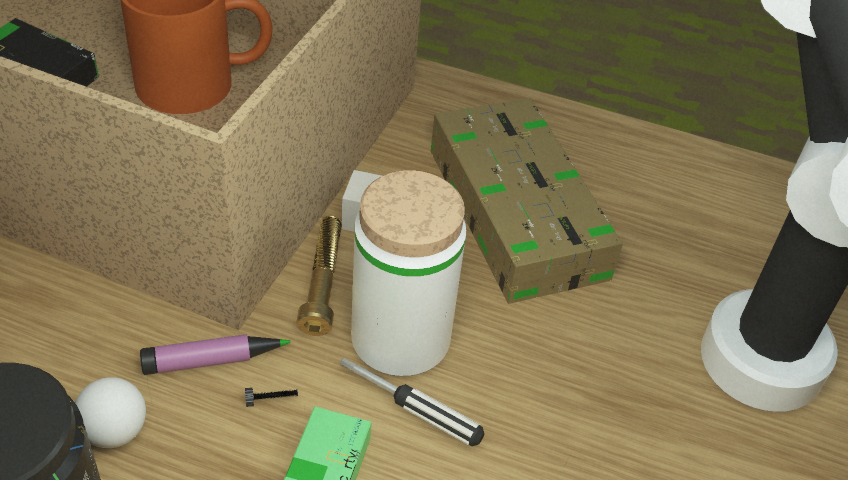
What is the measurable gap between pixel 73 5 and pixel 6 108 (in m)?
0.33

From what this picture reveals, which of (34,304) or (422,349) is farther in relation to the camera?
(34,304)

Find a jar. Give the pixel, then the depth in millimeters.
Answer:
[406,271], 615 millimeters

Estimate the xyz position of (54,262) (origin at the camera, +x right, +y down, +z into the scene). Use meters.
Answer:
(-0.264, 0.016, 0.744)

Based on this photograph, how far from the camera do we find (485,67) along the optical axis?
7.795ft

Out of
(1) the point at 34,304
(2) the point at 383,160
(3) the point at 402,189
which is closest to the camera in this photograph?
(3) the point at 402,189

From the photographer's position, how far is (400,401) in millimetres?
672

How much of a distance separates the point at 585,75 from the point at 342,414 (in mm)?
1849

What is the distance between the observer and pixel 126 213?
0.68 metres

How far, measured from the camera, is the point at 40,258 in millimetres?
746

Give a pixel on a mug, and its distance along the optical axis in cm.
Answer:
[186, 50], 81.5 cm

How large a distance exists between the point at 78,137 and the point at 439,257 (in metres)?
0.23

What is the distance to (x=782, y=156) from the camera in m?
2.23

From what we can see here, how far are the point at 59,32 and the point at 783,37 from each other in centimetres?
204.1

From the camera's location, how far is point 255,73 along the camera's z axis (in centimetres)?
90.3

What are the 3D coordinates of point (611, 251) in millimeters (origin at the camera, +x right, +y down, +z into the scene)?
(134, 8, 743)

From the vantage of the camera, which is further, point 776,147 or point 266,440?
point 776,147

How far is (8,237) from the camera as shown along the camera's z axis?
756 millimetres

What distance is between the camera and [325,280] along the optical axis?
0.72 metres
